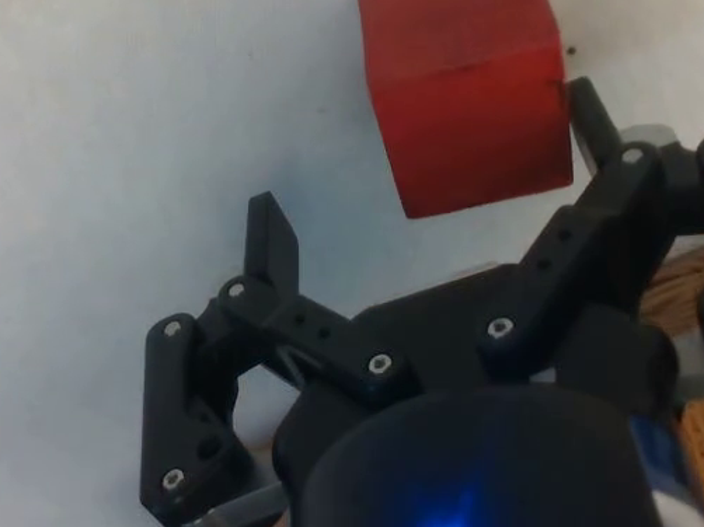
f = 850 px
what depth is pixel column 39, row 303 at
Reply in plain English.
The camera is separated from pixel column 39, row 303 by 0.335 metres.
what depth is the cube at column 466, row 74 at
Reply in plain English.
The camera is separated from the cube at column 466, row 74 by 0.201 metres.
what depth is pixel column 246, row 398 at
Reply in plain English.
The camera is separated from pixel column 246, row 398 by 0.391 metres.
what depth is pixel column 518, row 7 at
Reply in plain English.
The camera is separated from pixel column 518, row 7 by 0.211 metres.
